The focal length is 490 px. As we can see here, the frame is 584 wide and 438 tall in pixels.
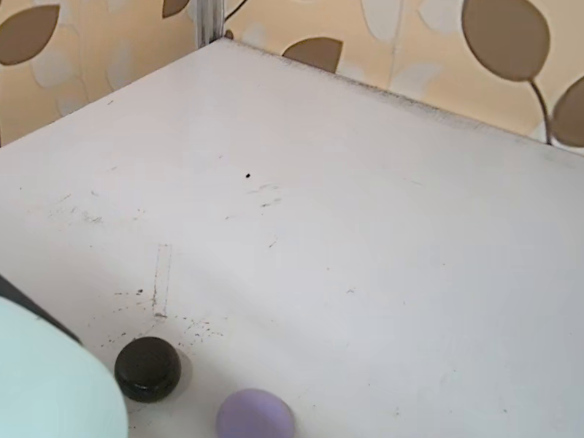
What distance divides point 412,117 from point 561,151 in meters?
0.149

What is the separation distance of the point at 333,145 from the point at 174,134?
0.608 feet

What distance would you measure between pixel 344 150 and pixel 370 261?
0.171m

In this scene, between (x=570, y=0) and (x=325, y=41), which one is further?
(x=325, y=41)

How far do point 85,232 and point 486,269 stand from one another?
360mm

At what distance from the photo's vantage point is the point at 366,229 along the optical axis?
1.642ft

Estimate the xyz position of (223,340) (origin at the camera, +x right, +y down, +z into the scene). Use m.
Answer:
(-0.054, 0.090, 0.382)

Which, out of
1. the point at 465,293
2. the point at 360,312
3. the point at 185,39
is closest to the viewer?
the point at 360,312

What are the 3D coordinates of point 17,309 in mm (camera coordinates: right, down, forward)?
(-65, 20, 105)

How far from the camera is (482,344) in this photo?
411 mm

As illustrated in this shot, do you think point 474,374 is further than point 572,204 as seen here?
No

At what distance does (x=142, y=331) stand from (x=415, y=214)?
0.285 metres

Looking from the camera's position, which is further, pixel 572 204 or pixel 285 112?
pixel 285 112

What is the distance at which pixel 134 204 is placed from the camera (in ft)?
1.631

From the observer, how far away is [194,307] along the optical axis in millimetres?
403

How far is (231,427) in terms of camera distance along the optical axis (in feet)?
1.011

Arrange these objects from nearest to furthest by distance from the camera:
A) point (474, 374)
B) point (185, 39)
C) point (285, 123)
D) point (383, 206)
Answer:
point (474, 374) < point (383, 206) < point (285, 123) < point (185, 39)

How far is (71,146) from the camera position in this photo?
1.870 ft

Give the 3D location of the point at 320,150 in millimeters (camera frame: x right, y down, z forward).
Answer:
(24, -70, 597)

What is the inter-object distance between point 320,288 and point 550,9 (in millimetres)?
378

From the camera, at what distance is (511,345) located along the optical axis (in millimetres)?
415

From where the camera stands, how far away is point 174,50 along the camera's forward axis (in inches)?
33.30

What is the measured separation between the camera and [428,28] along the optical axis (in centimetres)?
68.3
